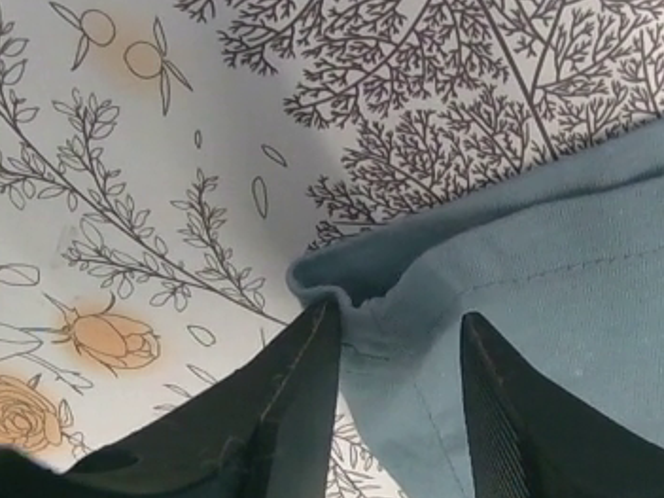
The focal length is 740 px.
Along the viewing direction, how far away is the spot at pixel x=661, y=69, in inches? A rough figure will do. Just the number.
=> 5
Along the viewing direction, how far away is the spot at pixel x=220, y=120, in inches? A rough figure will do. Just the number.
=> 5
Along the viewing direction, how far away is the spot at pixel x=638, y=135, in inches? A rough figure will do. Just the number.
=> 5
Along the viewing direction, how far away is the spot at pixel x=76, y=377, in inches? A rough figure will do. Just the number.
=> 7
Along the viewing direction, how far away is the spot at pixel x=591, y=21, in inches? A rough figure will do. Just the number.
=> 5
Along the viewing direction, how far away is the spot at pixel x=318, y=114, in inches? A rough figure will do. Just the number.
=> 5
